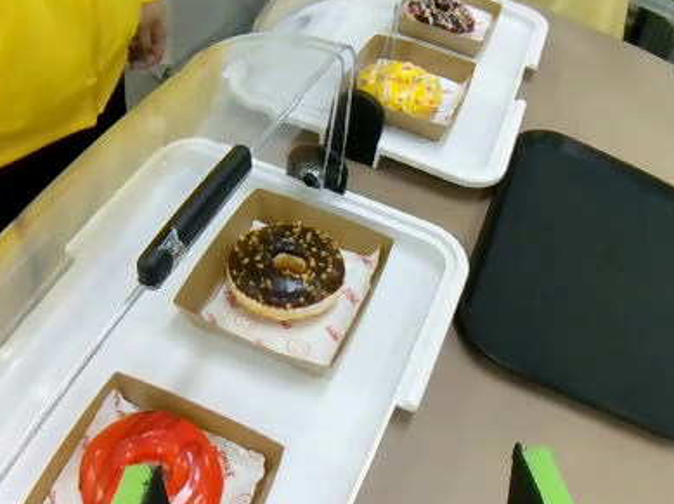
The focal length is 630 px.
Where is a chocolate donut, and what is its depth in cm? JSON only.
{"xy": [285, 264], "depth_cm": 50.0}
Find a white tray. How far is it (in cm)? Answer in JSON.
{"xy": [328, 420], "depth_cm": 44.6}
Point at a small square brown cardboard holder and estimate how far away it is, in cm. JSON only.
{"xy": [142, 394], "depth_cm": 41.7}
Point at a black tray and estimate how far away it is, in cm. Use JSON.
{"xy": [589, 297], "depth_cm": 54.0}
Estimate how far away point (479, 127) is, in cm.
67.2
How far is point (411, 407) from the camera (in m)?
0.43
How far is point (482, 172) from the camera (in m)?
0.60
